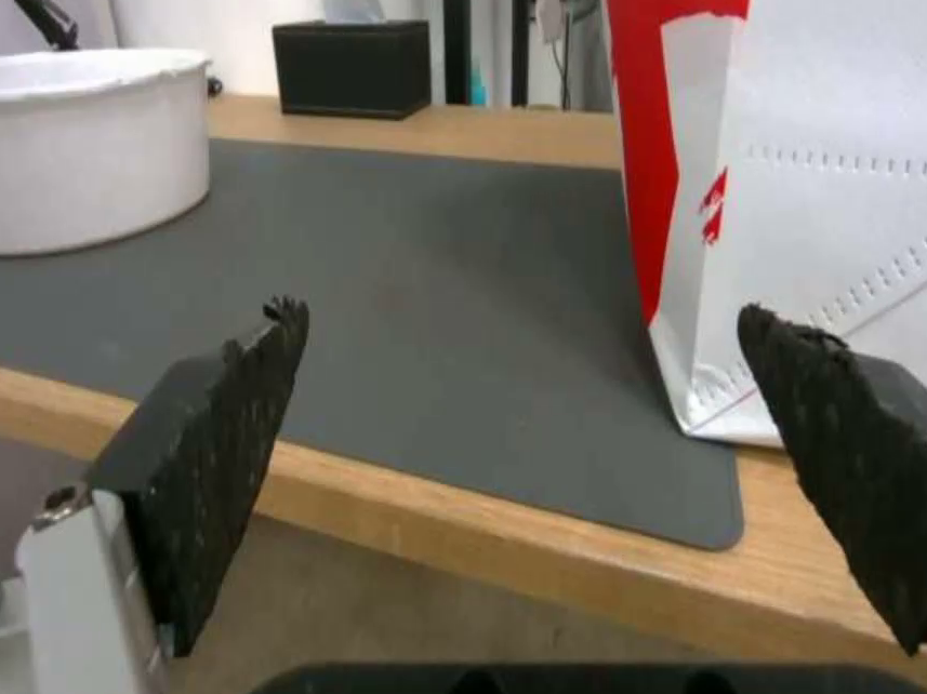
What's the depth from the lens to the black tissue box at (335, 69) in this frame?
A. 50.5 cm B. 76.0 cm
B.
